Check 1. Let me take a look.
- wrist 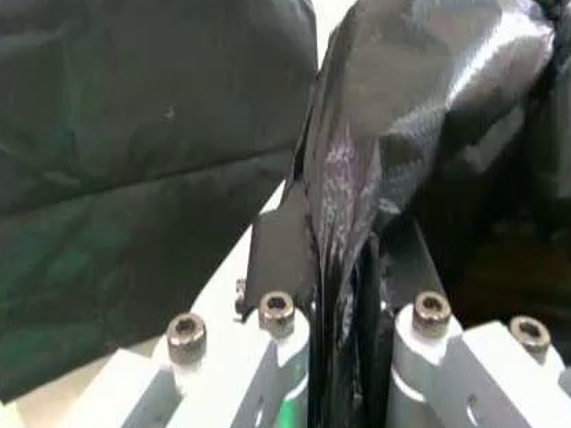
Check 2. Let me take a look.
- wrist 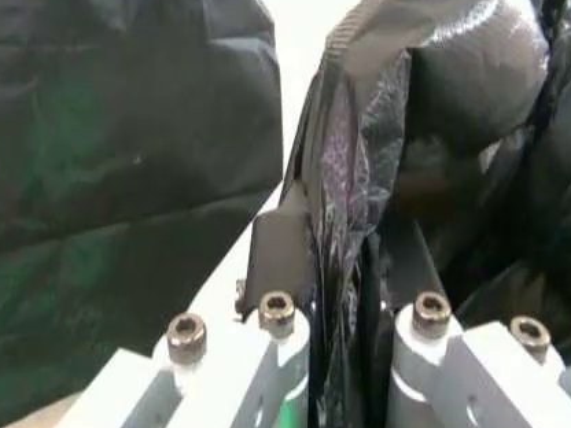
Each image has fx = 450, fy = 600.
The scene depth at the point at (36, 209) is three hundred fifty-six millimetres.
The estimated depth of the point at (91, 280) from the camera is three hundred ninety-two millimetres.
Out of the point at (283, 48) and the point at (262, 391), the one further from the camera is the point at (283, 48).
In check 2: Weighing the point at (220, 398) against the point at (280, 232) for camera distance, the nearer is the point at (220, 398).
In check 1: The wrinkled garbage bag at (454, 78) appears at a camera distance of one hundred six millimetres.
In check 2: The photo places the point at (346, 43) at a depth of one hundred nineteen millimetres.
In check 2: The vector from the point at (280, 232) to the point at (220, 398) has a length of forty-six millimetres.
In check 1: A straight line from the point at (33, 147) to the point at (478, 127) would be three hundred twenty-four millimetres long.
